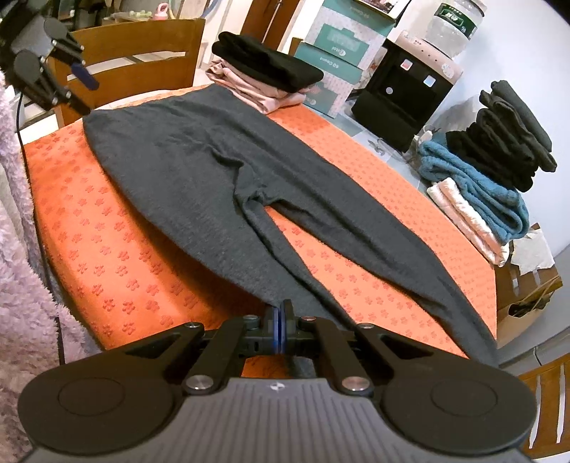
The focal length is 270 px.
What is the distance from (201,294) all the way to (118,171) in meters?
0.180

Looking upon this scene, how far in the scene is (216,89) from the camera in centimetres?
43.3

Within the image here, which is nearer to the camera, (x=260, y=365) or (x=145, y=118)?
(x=260, y=365)

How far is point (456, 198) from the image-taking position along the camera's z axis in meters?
0.501

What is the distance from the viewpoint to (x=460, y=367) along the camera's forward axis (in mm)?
54

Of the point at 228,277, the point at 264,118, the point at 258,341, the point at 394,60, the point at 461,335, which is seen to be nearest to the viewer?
the point at 258,341

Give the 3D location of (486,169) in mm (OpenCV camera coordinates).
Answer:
(488, -172, 471)

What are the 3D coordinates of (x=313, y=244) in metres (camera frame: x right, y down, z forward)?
(0.040, 0.003, 0.320)

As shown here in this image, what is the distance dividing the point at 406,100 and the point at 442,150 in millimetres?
467

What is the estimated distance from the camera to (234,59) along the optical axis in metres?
0.444

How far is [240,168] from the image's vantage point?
1.057 ft

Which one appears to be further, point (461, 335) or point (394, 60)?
point (394, 60)

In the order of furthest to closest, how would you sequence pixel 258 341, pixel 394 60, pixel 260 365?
pixel 394 60 → pixel 260 365 → pixel 258 341

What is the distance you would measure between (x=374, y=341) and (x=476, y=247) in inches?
24.97

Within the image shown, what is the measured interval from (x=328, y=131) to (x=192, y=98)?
11.57 inches

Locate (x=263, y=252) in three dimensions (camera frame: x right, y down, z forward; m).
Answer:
(-0.018, 0.011, 0.276)

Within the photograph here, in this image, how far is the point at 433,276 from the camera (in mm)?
365

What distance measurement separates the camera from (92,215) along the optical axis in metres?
0.224

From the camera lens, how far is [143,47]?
0.446 meters

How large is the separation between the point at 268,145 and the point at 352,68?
12.63 inches

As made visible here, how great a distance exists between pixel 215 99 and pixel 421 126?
0.807 m

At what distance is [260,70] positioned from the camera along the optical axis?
17.13 inches

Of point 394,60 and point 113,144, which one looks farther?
point 394,60
